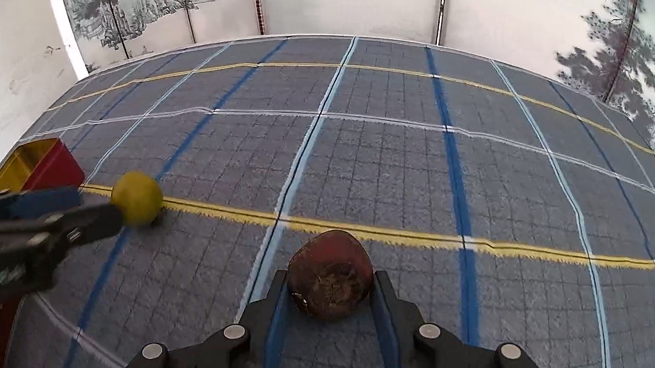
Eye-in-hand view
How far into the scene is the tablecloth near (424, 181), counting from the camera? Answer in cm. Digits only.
16.9
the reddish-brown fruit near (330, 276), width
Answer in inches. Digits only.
1.4
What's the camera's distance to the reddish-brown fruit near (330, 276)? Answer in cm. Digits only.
10.2
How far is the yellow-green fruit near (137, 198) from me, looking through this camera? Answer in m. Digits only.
0.135
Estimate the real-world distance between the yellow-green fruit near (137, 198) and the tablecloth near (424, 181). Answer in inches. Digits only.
6.9
